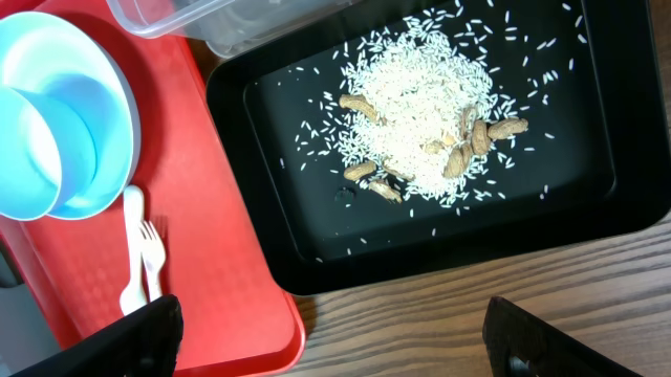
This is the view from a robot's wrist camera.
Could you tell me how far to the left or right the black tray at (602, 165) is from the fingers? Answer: I'd say 7.3 inches to the right.
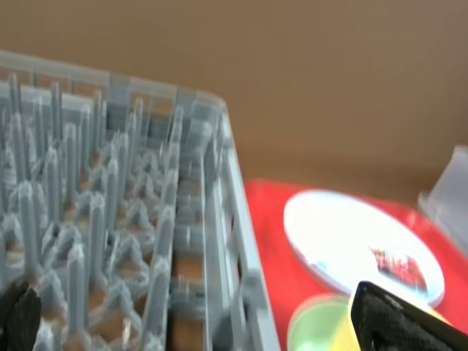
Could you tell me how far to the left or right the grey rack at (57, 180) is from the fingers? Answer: I'd say 4.9 inches to the left.
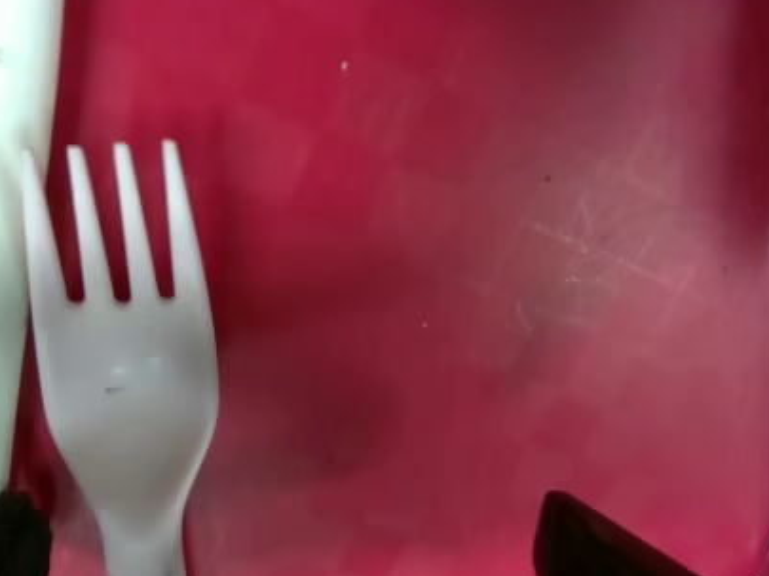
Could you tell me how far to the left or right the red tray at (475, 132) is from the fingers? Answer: I'd say 1.1 inches to the right.
